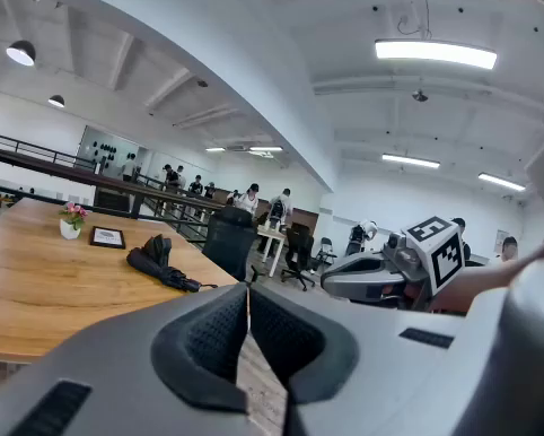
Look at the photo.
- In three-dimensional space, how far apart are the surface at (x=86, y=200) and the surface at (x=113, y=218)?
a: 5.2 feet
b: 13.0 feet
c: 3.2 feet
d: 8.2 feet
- b
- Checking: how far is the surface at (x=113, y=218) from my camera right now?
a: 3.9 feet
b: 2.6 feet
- b
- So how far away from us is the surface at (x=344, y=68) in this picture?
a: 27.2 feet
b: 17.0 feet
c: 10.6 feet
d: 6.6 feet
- d
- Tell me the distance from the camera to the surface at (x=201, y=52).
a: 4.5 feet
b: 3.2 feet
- b
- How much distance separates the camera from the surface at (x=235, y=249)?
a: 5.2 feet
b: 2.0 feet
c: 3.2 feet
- a
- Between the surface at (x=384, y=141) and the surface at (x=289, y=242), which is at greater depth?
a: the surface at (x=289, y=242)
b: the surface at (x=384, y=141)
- b
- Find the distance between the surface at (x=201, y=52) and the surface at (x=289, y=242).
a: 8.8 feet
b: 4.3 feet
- a
